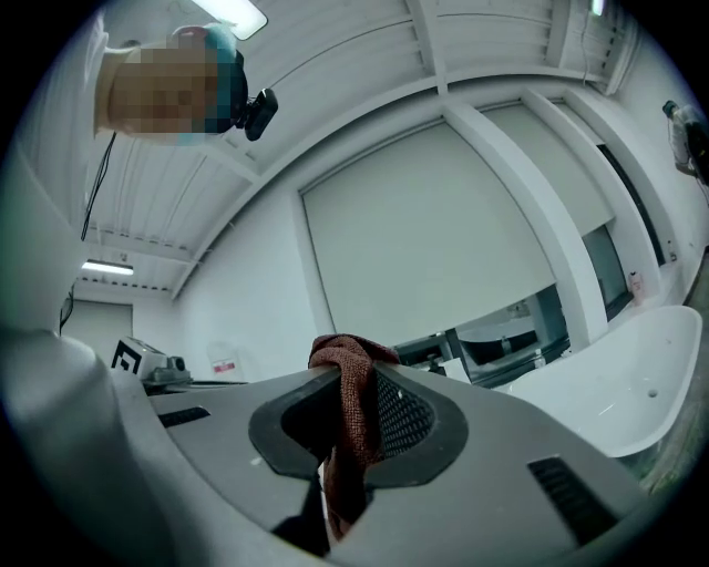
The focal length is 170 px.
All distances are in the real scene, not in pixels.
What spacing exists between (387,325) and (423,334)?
0.785 feet

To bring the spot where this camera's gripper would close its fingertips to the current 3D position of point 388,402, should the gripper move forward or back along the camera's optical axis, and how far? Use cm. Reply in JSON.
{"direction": "back", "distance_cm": 2.6}

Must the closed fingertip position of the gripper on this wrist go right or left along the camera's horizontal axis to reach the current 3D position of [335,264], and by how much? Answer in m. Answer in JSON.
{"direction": "left", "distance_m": 0.179}

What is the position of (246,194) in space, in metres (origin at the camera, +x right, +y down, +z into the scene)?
(-1.129, -0.865, 1.373)

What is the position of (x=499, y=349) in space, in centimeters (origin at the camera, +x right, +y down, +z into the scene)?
(120.2, 59.2, 113.1)

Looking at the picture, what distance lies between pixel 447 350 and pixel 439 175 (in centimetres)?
149.3

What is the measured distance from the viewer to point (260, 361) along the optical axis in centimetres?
121.1

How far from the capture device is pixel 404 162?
1.149 m

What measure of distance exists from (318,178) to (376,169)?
0.558 m

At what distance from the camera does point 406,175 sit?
113.4 cm

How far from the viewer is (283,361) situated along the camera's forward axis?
1.119 m

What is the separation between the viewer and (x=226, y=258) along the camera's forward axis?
5.343 ft

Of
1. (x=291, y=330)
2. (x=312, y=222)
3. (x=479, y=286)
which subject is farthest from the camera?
(x=312, y=222)

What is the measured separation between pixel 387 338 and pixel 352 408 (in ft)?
3.370

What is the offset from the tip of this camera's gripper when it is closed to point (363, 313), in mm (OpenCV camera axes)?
(37, 174, 1018)

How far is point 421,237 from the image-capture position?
1045 mm

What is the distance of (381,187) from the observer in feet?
3.922

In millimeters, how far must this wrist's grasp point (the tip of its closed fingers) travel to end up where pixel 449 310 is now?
999

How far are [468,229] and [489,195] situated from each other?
319 mm

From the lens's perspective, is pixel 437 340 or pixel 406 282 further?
pixel 437 340

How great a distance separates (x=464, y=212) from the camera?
37.55 inches

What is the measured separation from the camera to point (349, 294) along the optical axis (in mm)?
1183

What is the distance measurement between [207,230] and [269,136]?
141.7 cm

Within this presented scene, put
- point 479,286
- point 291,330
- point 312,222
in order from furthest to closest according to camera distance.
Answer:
point 312,222 > point 291,330 > point 479,286

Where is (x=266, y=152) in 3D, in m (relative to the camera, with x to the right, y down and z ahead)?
(-0.857, -1.185, 1.194)

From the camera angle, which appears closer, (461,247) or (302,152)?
(461,247)

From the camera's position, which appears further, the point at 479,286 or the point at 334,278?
the point at 334,278
